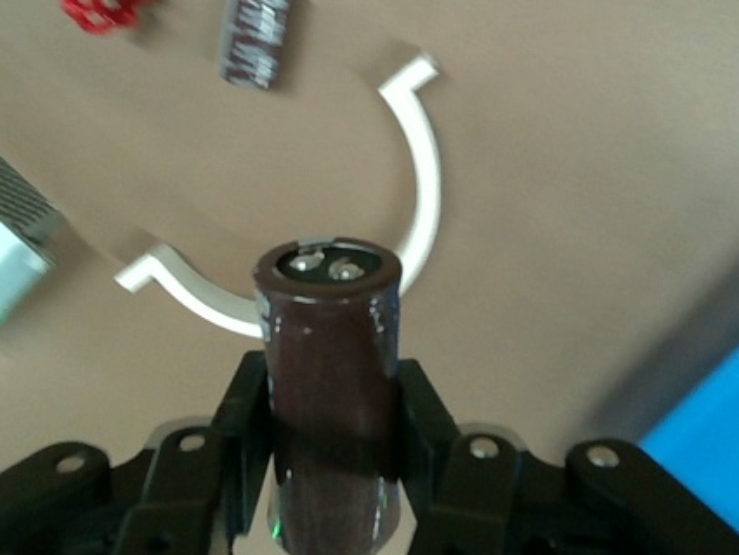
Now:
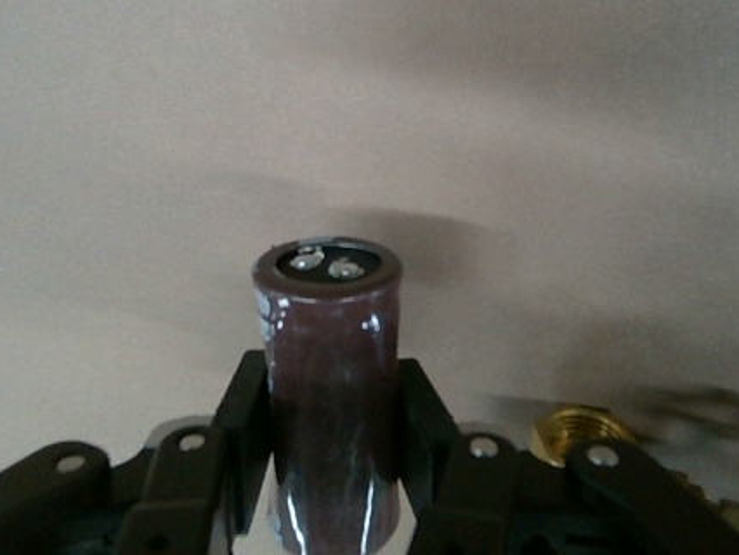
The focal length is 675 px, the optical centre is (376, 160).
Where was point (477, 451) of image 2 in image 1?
on the gripper
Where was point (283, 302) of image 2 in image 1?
moved
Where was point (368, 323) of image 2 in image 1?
moved
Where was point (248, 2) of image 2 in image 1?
out of view
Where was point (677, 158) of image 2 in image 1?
out of view
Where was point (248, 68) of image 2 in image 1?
out of view
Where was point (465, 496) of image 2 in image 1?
on the gripper
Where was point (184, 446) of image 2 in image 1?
on the gripper
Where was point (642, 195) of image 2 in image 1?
out of view
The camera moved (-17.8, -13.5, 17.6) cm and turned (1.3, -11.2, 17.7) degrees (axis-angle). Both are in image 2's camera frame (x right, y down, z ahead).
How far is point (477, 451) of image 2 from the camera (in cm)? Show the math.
In image 1: it moves with the camera, so can't triangulate
Depth ≈ 11.6 cm
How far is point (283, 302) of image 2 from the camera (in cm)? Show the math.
In image 1: it moved, so can't triangulate
Depth ≈ 12.4 cm
